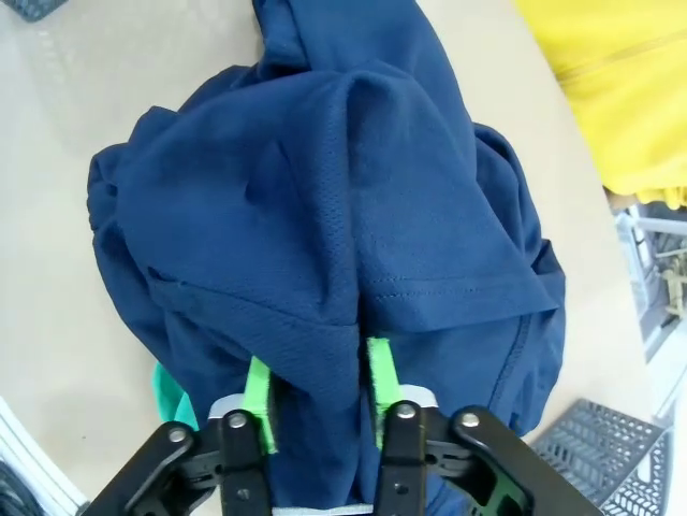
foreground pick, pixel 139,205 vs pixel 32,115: pixel 139,205
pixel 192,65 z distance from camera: 0.243m
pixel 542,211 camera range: 0.332m
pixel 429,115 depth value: 0.146m
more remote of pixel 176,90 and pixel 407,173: pixel 176,90
